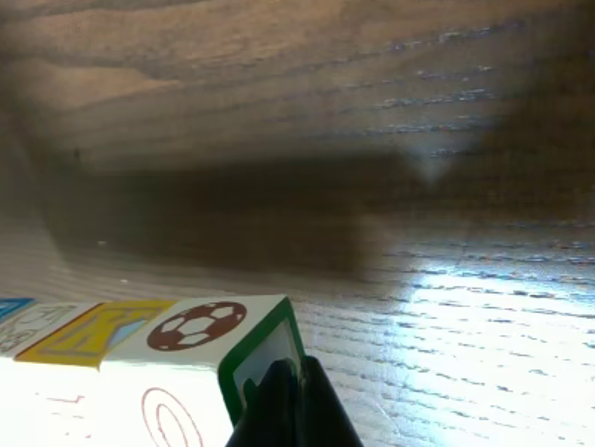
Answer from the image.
| depth at the spot at pixel (115, 401) | 97 mm |
| the spot at pixel (505, 115) depth | 98 mm |
| front-most of the spot at pixel (484, 32), the spot at pixel (339, 100) | The spot at pixel (484, 32) |
| further back: the spot at pixel (402, 91) or the spot at pixel (380, 325) | The spot at pixel (380, 325) |
| the spot at pixel (579, 362) camera depth | 104 mm |
| straight-line distance the spot at pixel (115, 401) to the spot at pixel (579, 362) | 98 mm |
| distance the spot at pixel (339, 100) to the spot at pixel (380, 325) | 59 mm |
